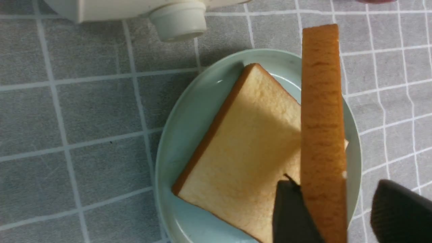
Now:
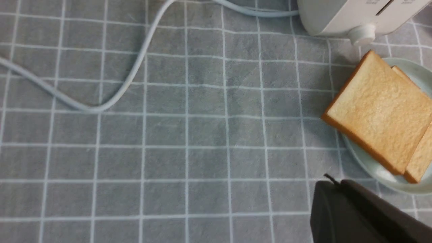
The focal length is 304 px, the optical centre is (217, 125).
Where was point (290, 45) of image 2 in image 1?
[30, 46]
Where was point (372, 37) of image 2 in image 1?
[201, 27]
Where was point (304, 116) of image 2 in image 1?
[85, 202]
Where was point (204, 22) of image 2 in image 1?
out of view
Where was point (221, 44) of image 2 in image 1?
out of view
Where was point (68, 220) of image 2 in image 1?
out of view
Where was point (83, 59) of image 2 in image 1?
out of view
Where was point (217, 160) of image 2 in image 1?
out of view
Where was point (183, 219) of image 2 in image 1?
out of view
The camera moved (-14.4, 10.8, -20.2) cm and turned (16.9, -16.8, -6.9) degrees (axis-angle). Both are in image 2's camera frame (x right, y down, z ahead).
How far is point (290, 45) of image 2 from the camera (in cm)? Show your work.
Match in image 1: (30, 46)
Lens distortion: small
Corrected for the turn = (30, 46) rotated by (-16.9, 16.8, 6.9) degrees = (145, 128)
Parallax in x = 145 − 290 = -145 px
Pixels from centre = 145 − 217 = -72 px
Depth = (focal length × move right − pixels from centre × move ahead) / parallax = (304 × (-14.4) − (-72) × (-20.2)) / (-145) = (-4377.6 − 1454.4) / (-145) = -5832 / (-145) = 40.2 cm
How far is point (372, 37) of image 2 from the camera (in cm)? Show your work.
Match in image 1: (201, 27)
Lens distortion: small
Corrected for the turn = (201, 27) rotated by (-16.9, 16.8, 6.9) degrees = (297, 123)
Parallax in y = 123 − 37 = 86 px
Pixels from centre = 123 − 125 = -2 px
Depth = (focal length × move down − pixels from centre × move ahead) / parallax = (304 × 10.8 − (-2) × (-20.2)) / 86 = (3283.2 − 40.4) / 86 = 3242.8 / 86 = 37.7 cm
